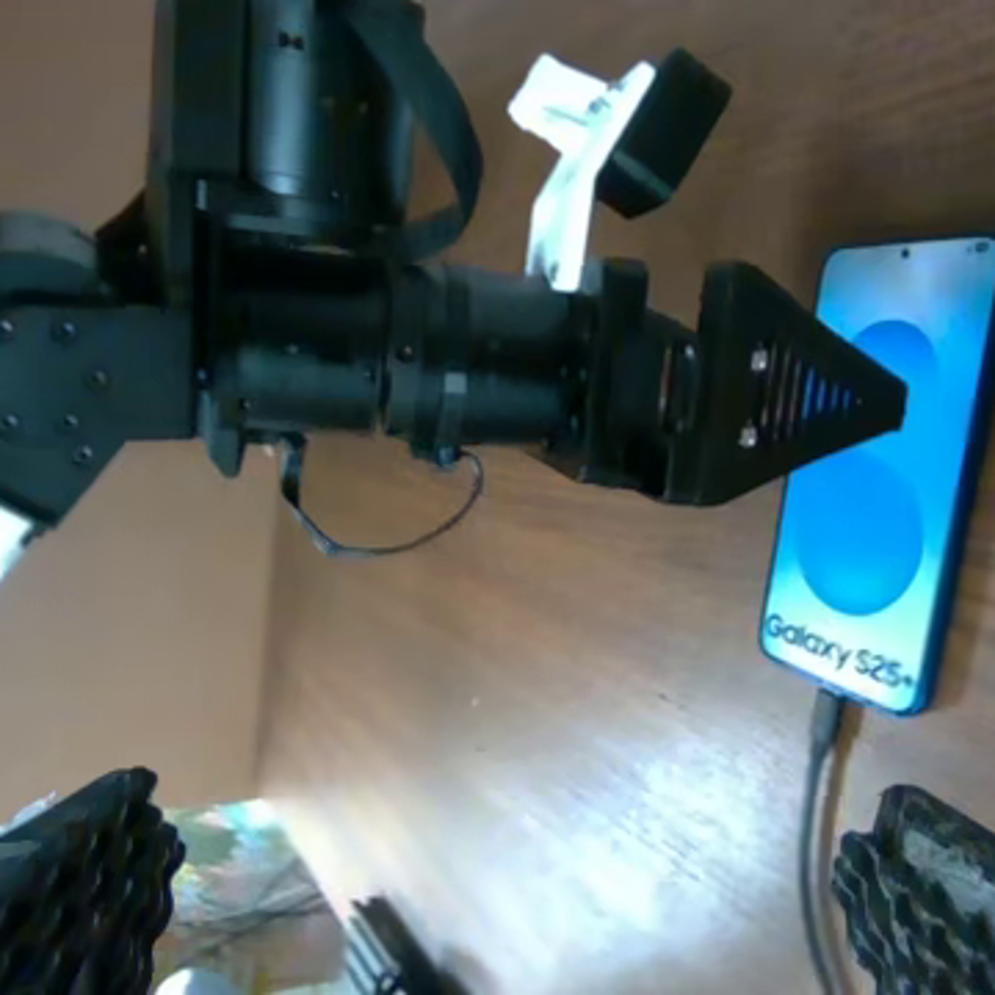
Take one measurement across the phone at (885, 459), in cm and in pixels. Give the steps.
Actual span ≈ 15.7 cm
Edge pixels: (844, 695), (923, 243)
Span in the image = √((923 - 844)² + (695 - 243)²) = 459 px
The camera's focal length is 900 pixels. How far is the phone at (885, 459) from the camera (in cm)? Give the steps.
Distance = focal length · actual span / span in the image = 900 · 15.7 / 459 = 30.8 cm
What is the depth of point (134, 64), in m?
0.812
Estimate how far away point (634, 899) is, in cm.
42.3
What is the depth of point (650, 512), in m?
0.428
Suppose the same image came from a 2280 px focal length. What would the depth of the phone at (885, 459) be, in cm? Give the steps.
Distance = focal length · actual span / span in the image = 2280 · 15.7 / 459 = 78.0 cm
